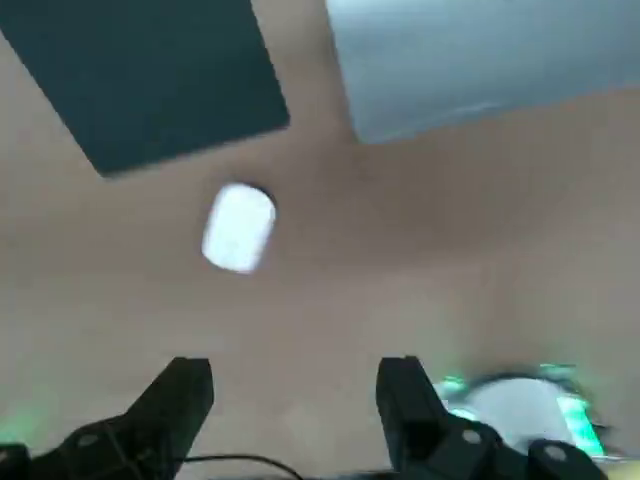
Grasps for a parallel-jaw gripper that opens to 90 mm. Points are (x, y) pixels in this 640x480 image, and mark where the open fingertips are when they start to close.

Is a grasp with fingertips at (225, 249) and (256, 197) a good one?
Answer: No

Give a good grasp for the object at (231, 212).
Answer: [[204, 211], [274, 237]]

